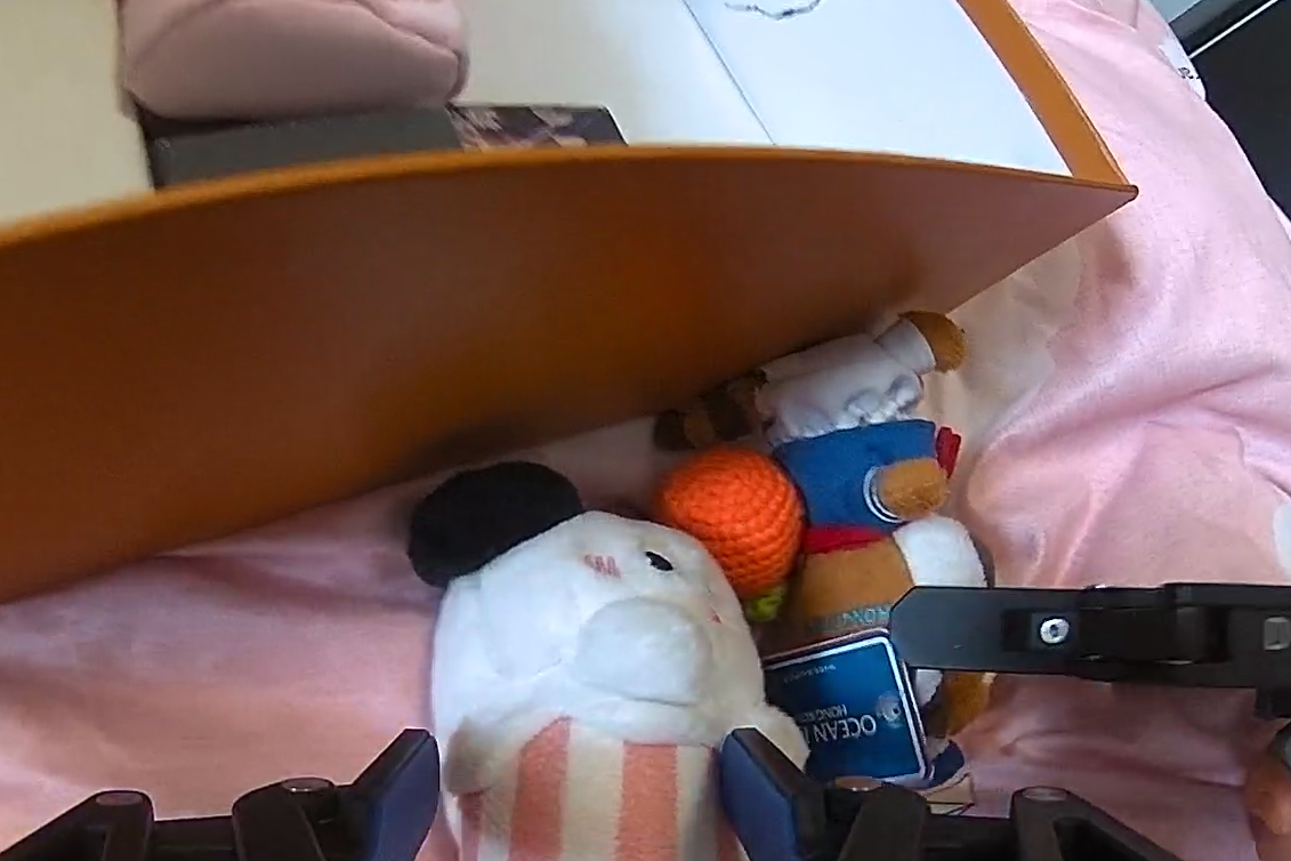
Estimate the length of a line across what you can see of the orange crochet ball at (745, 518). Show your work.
Actual span ≈ 3.9 cm
Endpoints: (687, 462), (794, 564)
Apparent span = √((794 - 687)² + (564 - 462)²) = 148 px
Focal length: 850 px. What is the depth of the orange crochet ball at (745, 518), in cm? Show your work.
Distance = focal length × actual span / apparent span = 850 × 3.9 / 148 = 22.4 cm
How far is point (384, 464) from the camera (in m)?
0.178
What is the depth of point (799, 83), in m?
0.281
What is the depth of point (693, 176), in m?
0.112
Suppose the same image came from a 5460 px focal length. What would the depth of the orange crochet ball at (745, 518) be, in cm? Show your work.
Distance = focal length × actual span / apparent span = 5460 × 3.9 / 148 = 143.9 cm
